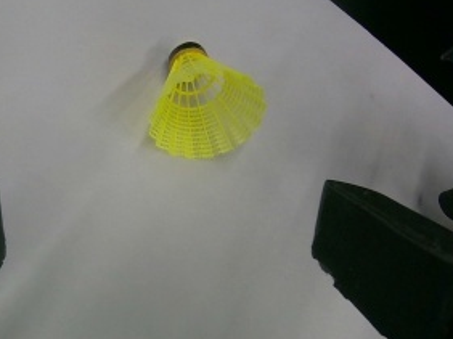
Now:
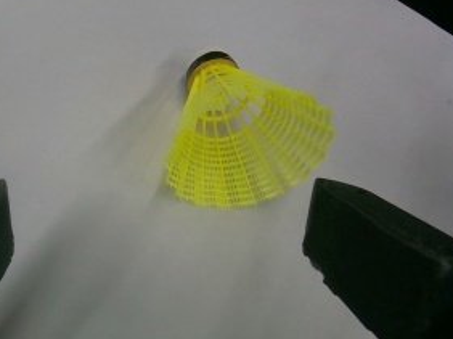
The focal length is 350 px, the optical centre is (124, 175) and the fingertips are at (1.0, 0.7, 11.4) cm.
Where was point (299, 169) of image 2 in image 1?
[244, 132]
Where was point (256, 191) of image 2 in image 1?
[213, 148]
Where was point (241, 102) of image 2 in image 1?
[208, 81]
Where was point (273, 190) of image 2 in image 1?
[226, 147]
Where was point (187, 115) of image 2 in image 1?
[167, 89]
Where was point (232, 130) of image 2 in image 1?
[199, 103]
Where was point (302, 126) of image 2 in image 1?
[247, 100]
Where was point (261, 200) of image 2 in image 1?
[216, 154]
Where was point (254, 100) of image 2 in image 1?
[217, 80]
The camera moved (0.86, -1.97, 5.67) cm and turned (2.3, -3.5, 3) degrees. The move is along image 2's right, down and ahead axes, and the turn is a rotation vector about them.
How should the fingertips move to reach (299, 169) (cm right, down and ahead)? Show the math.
Same point in image 1: (244, 132)
Lens distortion: small
Corrected for the turn = (244, 132) rotated by (-2.3, 3.5, -3) degrees = (266, 138)
Shift in x = 266 − 299 = -33 px
Pixels from centre = 266 − 124 = 142 px
Depth = (focal length × move right − pixels from centre × move ahead) ÷ shift = (350 × 0.86 − 142 × 5.67) ÷ (-33) = (301 − 805.14) ÷ (-33) = -504.14 ÷ (-33) = 15.3 cm
Right of the camera = (x − centre x) × depth ÷ focal length = (299 − 124) × 15.3 ÷ 350 = 7.7 cm
Down from the camera = (y − centre y) × depth ÷ focal length = (169 − 175) × 15.3 ÷ 350 = -0.3 cm
Offset = (right, down, depth) − fingertips = (7.7, -0.3, 15.3) − (1.0, 0.7, 11.4) = (6.7, -1.0, 3.9) cm
Is that point where the fingertips would close? no
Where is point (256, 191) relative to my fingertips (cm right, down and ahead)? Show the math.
Same point in image 1: (213, 148)
Lens distortion: small
Corrected for the turn = (213, 148) rotated by (-2.3, 3.5, -3) degrees = (235, 156)
Shift in y = 156 − 191 = -35 px
Pixels from centre = 156 − 175 = -19 px
Depth = (focal length × move down − pixels from centre × move ahead) ÷ shift = (350 × (-1.97) − (-19) × 5.67) ÷ (-35) = (-689.5 − (-107.73)) ÷ (-35) = -581.77 ÷ (-35) = 16.6 cm
Right of the camera = (x − centre x) × depth ÷ focal length = (256 − 124) × 16.6 ÷ 350 = 6.3 cm
Down from the camera = (y − centre y) × depth ÷ focal length = (191 − 175) × 16.6 ÷ 350 = 0.8 cm
Offset = (right, down, depth) − fingertips = (6.3, 0.8, 16.6) − (1.0, 0.7, 11.4) = (5.3, 0.1, 5.2) cm
Is that point where the fingertips would close? no
